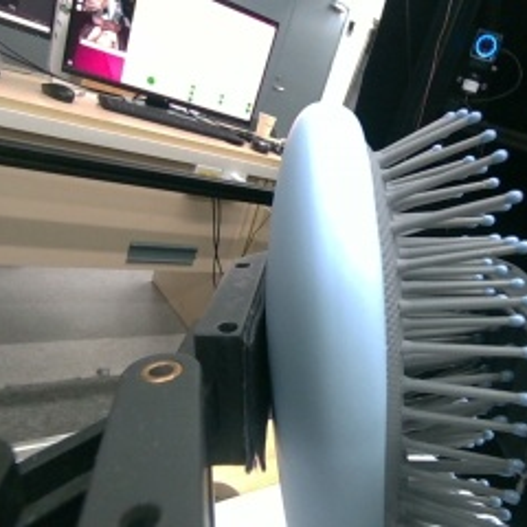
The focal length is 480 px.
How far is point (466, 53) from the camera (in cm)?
130.6
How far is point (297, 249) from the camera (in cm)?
7.5
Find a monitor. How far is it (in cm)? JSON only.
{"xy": [176, 49], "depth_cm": 149.1}
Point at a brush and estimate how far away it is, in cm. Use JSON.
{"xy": [365, 473], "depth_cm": 7.0}
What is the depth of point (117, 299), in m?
1.84
